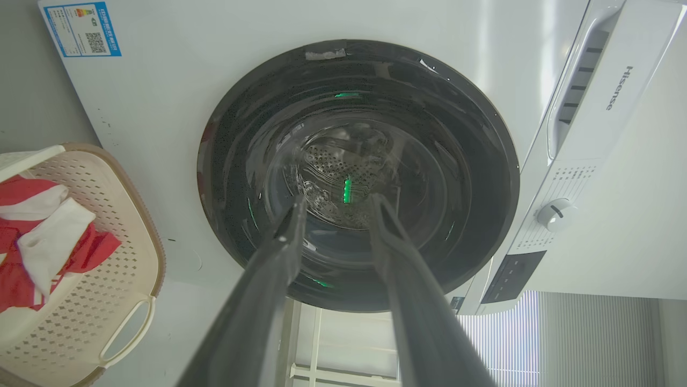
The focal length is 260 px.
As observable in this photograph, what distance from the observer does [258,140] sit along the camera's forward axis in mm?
380

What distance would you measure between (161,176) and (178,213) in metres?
0.084

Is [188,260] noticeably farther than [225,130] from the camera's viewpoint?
Yes

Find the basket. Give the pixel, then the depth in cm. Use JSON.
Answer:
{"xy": [101, 215], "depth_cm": 40.4}

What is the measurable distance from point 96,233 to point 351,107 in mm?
469

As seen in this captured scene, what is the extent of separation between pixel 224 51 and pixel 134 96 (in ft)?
0.598

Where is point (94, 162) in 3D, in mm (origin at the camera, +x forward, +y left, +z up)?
(346, 340, 32)

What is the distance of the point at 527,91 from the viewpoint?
346 millimetres

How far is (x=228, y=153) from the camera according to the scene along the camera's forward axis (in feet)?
1.285

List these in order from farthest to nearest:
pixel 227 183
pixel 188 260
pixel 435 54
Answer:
1. pixel 188 260
2. pixel 227 183
3. pixel 435 54

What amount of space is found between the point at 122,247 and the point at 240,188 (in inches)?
9.42

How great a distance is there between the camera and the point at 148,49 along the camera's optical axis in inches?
14.43

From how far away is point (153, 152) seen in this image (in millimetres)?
453

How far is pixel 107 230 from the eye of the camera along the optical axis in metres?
0.424

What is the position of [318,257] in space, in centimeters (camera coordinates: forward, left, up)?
(53.0, 4.9, -14.5)

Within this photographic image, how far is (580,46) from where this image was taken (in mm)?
312

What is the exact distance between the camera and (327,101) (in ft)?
1.128

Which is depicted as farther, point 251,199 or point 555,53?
point 251,199
